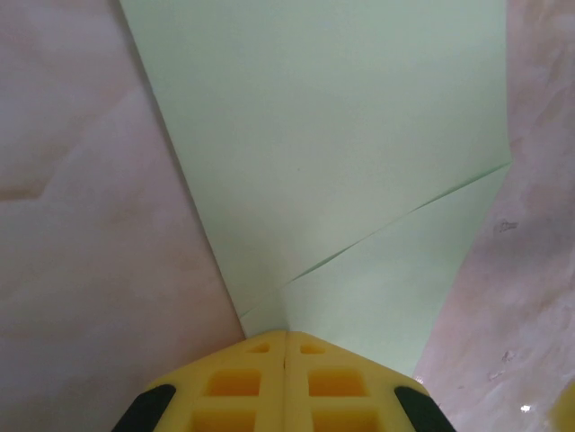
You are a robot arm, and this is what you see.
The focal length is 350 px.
**From where this photo was taken, how far away is point (x=67, y=349)? No need to be exact. Use a full sentence.**
Looking through the camera, point (x=67, y=349) is about 7 centimeters away.

**How much more distant than point (x=153, y=287) is point (x=519, y=175)? No need to be exact. Use a full sentence.**
Compared with point (x=153, y=287), point (x=519, y=175) is farther from the lens by 5 centimeters.

**what depth is point (x=446, y=286) at
No need to be exact. Use a full sentence.**
By my estimate, point (x=446, y=286) is 12 centimeters from the camera.

**Point (x=13, y=304) to point (x=519, y=175), how far? No need to be exact. Use a full sentence.**
The distance of point (x=13, y=304) from point (x=519, y=175) is about 15 centimeters.

**Which of point (x=457, y=142) and point (x=13, y=304) is the camera farther from? Use a full sentence.**
Out of point (x=457, y=142) and point (x=13, y=304), the one further from the camera is point (x=457, y=142).

**I'd like to know the distance between point (x=457, y=142) and point (x=330, y=261). No need to be exact. Use a full sentence.**
From point (x=457, y=142) to point (x=330, y=261) it is 5 centimeters.

